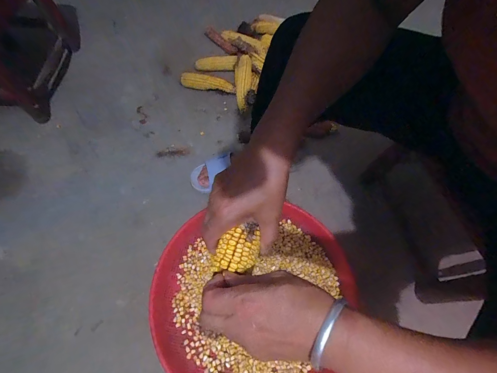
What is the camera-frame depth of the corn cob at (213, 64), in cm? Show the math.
Opposite edges: (194, 64), (236, 63)
True span across the line of sight ~ 15.5 cm
Span in the image = sqrt((236 - 194)**2 + (64 - 63)**2) = 42 px
Focal length ~ 260 px
Distance = focal length * true span / span in the image = 260 * 15.5 / 42 = 96.0 cm
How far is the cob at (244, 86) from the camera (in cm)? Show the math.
Opposite edges: (243, 54), (243, 111)
True span across the line of sight ~ 19.6 cm
Span in the image = 111 - 54 = 57 px
Distance = focal length * true span / span in the image = 260 * 19.6 / 57 = 89.4 cm
